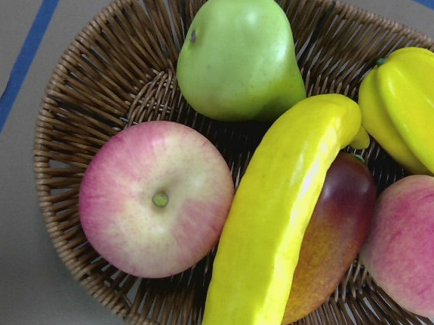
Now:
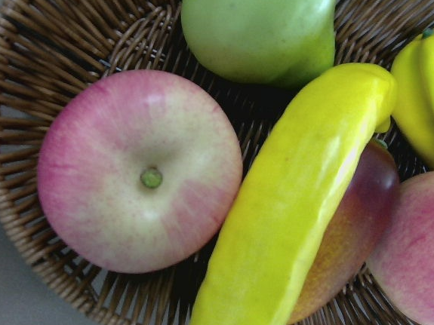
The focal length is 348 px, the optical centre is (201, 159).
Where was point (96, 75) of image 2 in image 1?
[118, 129]
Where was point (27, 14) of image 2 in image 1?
[64, 92]
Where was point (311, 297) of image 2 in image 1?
[307, 292]
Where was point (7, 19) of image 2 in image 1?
[51, 97]
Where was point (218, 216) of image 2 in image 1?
[216, 226]
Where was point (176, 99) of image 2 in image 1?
[173, 139]
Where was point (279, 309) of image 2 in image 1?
[269, 294]
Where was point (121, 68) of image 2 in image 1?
[137, 121]
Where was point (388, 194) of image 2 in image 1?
[363, 198]
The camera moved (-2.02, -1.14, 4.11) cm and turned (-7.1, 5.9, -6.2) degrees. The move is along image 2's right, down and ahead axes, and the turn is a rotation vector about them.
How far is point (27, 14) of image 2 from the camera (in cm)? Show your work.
Match in image 1: (64, 92)
Lens distortion: small
Corrected for the turn = (64, 92) rotated by (7.1, -5.9, 6.2) degrees = (26, 24)
Disparity in y = 24 - 14 = 10 px
Pixels from centre = 24 - 159 = -135 px
Depth = (focal length * move down - pixels from centre * move ahead) / disparity = (348 * (-1.14) - (-135) * 4.11) / 10 = (-396.72 - (-554.85)) / 10 = 158.13 / 10 = 15.8 cm
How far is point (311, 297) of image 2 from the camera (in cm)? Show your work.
Match in image 1: (307, 292)
Lens distortion: small
Corrected for the turn = (307, 292) rotated by (7.1, -5.9, 6.2) degrees = (254, 250)
Disparity in x = 254 - 311 = -57 px
Pixels from centre = 254 - 201 = 53 px
Depth = (focal length * move right - pixels from centre * move ahead) / disparity = (348 * (-2.02) - 53 * 4.11) / (-57) = (-702.96 - 217.83) / (-57) = -920.79 / (-57) = 16.2 cm
